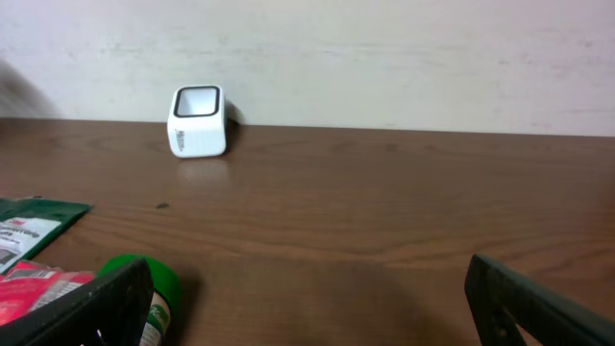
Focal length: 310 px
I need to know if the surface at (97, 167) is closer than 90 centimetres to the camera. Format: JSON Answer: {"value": true}
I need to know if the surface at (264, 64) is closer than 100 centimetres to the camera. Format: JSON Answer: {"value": true}
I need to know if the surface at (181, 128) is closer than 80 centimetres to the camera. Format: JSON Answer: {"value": true}
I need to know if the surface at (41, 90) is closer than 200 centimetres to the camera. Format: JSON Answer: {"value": true}
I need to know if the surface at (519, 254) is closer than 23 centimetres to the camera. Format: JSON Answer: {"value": false}
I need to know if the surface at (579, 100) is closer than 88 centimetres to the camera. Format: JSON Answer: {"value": true}
